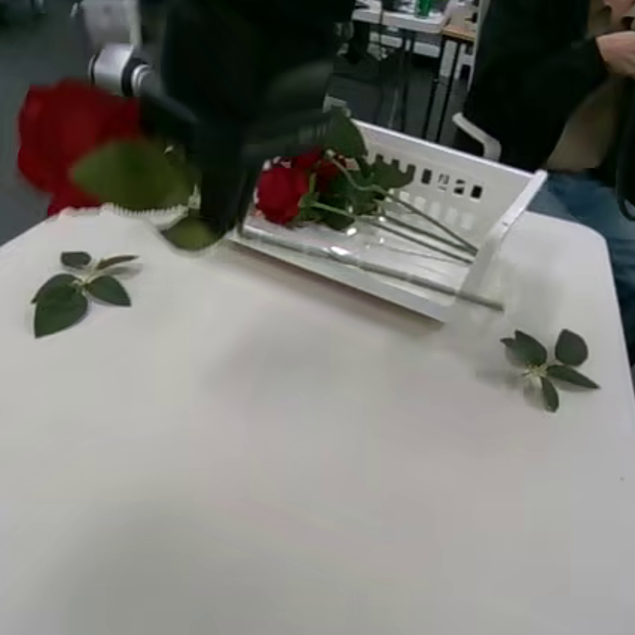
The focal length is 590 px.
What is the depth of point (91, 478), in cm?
44.3
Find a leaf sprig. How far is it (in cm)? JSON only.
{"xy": [60, 302], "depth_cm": 58.8}
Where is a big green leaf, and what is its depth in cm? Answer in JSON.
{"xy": [134, 173], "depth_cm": 31.2}
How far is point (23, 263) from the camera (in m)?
0.645
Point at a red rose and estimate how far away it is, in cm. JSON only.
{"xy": [281, 192], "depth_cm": 74.2}
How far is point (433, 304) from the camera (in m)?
0.628
